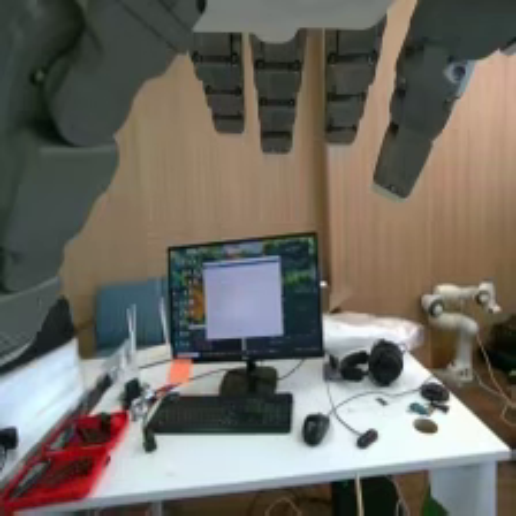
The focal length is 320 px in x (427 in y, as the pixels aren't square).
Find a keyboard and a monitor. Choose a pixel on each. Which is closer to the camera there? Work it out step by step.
Keyboard: at (222, 415), depth ~ 94.0 cm
Monitor: at (245, 298), depth ~ 108.9 cm
Compare the depths: 94.0 < 108.9
Answer: keyboard
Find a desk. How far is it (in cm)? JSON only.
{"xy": [344, 450], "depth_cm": 79.0}
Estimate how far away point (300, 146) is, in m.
2.666
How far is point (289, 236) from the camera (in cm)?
107.5
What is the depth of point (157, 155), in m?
2.640
